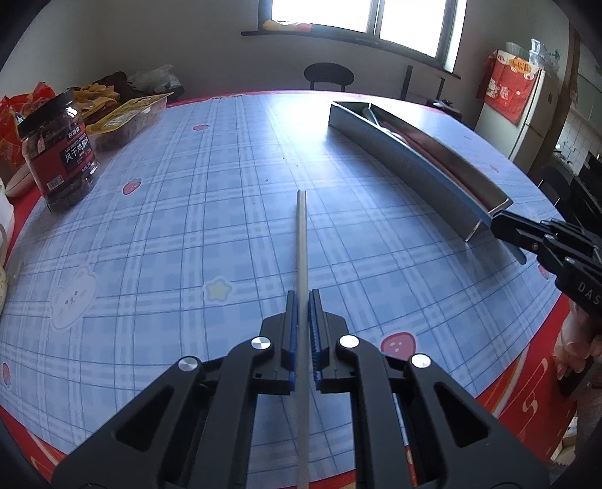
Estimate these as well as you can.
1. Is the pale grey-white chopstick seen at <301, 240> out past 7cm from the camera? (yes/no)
Yes.
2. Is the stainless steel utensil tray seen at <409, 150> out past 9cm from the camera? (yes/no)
Yes.
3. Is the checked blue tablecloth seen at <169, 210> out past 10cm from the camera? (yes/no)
Yes.
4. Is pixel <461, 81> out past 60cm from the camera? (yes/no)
Yes.
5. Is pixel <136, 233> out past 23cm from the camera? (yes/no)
No.
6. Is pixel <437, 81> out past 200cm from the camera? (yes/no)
No.
